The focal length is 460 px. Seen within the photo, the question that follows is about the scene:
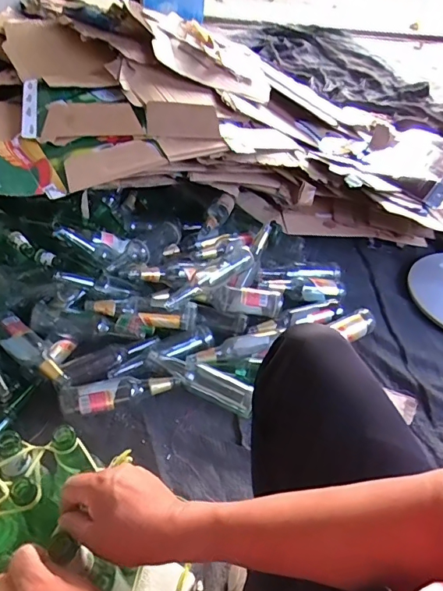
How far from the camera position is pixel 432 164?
4.903ft

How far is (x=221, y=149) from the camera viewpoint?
47.57 inches

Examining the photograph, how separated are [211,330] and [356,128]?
1.03 m

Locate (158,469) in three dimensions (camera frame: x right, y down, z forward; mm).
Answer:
(-126, 349, 913)

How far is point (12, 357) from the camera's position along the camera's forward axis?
0.99 metres

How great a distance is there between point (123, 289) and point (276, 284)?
1.268 ft

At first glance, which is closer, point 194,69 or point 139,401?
point 139,401

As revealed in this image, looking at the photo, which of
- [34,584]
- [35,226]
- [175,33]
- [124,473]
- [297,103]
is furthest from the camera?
[297,103]

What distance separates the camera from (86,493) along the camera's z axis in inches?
17.27

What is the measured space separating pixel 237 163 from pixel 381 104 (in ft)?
4.52

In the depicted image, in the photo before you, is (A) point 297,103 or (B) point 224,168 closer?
(B) point 224,168

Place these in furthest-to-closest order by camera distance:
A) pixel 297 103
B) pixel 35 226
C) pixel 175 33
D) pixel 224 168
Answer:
pixel 297 103, pixel 175 33, pixel 224 168, pixel 35 226

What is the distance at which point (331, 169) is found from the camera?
1.39 metres

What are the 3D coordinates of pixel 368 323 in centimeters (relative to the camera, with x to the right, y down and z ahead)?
(36.7, 7.1, 113.5)

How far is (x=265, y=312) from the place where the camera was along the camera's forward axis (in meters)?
1.14

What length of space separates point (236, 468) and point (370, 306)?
0.56 metres

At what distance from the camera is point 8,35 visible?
1.34m

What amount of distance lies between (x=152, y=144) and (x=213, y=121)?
0.664 ft

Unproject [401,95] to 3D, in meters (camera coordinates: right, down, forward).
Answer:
(0.948, -1.055, 2.400)

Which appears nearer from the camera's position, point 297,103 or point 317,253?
point 317,253

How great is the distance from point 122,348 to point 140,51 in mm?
846

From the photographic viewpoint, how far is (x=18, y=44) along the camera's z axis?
4.312 ft

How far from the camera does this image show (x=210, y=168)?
4.074 ft
